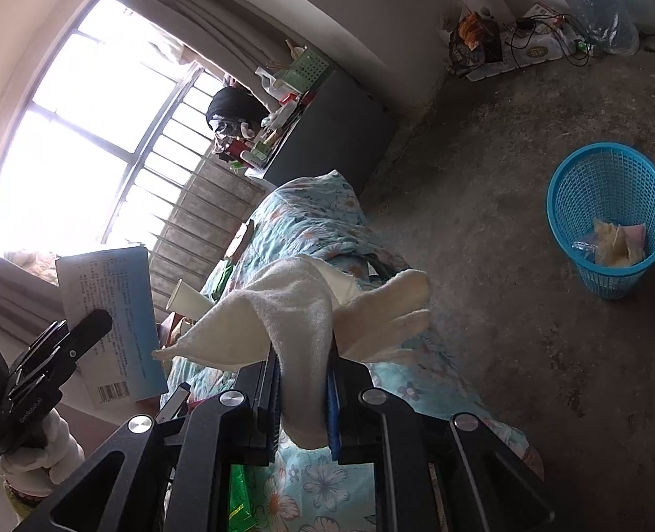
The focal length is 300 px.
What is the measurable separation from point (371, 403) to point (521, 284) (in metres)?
0.693

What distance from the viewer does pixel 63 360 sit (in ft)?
0.446

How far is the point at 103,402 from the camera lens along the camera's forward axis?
172 mm

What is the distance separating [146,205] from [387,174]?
6.338 feet

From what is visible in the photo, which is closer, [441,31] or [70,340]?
[70,340]

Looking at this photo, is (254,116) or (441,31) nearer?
(441,31)

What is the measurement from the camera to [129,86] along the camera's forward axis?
1.756 meters

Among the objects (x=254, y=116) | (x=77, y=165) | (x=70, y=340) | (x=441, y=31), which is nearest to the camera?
(x=70, y=340)

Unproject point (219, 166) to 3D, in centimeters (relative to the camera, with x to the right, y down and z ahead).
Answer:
(-86.5, -81.6, 224.7)

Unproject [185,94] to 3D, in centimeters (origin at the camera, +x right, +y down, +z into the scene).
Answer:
(-108.4, -136.2, 190.5)

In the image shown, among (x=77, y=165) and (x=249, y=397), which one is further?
(x=77, y=165)

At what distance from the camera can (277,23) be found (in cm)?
104.5

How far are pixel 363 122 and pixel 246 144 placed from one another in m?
0.530

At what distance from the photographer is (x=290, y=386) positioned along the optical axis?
0.291 ft

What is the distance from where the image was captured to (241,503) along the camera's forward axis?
8.18 inches

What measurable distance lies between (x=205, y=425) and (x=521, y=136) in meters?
1.021

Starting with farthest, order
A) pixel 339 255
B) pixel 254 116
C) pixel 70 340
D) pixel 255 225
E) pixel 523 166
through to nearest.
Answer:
pixel 254 116, pixel 523 166, pixel 255 225, pixel 339 255, pixel 70 340

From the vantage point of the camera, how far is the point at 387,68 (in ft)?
3.429

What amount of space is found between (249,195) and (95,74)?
1.818 m

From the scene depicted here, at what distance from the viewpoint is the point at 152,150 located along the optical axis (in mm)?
1962

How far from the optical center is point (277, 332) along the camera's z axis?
97mm

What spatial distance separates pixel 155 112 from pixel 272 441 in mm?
2687

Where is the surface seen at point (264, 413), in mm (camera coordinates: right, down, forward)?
(-16, 39, 72)
